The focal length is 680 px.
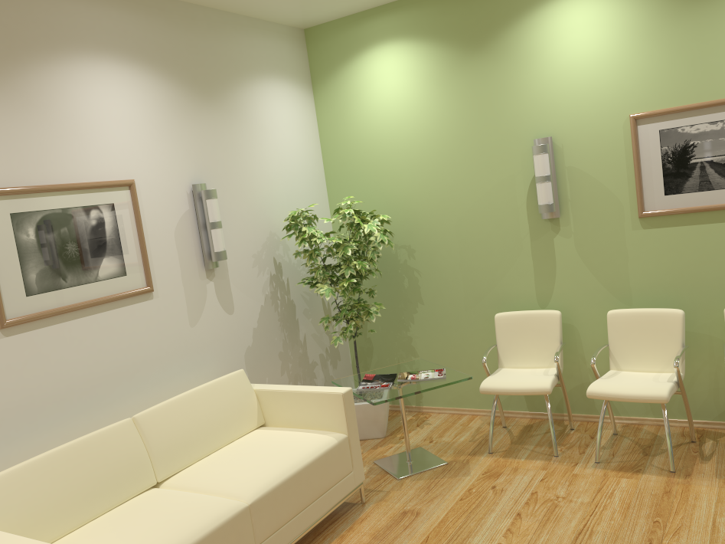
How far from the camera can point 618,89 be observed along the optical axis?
4.61m

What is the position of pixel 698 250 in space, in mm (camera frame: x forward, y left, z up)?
(4518, -2227, 144)

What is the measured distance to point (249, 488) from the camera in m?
3.44

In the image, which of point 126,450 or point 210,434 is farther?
point 210,434

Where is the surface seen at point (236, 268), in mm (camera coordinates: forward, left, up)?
(4885, 910, 25)

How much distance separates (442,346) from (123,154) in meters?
2.91

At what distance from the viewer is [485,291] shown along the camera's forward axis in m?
5.33

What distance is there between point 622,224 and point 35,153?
374 centimetres

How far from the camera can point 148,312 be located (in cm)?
419

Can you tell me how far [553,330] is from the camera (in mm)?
4922

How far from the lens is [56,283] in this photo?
144 inches

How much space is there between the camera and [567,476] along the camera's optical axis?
13.9ft

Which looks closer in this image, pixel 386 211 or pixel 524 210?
pixel 524 210

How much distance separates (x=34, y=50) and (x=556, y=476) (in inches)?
154

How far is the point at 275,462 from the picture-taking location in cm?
371

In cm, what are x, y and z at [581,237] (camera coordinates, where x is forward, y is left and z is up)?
(489, -157, 24)

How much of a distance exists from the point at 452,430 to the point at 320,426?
146 centimetres

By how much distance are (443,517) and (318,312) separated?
2.26m

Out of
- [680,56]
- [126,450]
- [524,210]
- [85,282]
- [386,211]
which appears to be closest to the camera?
[126,450]

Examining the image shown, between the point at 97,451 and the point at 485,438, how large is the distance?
110 inches

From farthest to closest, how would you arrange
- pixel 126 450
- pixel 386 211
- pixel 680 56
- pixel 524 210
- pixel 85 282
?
pixel 386 211 > pixel 524 210 > pixel 680 56 > pixel 85 282 > pixel 126 450

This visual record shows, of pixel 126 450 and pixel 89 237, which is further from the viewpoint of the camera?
pixel 89 237

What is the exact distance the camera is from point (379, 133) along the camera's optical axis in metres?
5.58
